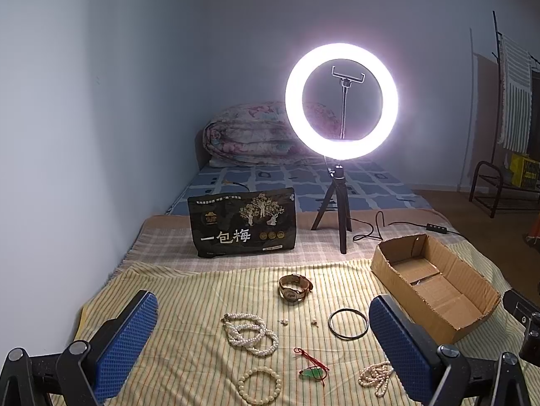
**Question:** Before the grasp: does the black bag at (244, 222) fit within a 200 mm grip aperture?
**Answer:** yep

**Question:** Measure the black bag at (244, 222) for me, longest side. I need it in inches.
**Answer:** 9.3 in

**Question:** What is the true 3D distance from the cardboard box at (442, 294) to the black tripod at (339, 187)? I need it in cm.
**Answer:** 34.1 cm

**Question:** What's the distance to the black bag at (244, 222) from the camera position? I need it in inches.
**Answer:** 22.5 in

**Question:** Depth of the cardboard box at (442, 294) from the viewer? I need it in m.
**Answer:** 0.414 m

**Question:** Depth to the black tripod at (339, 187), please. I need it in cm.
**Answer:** 57.9 cm

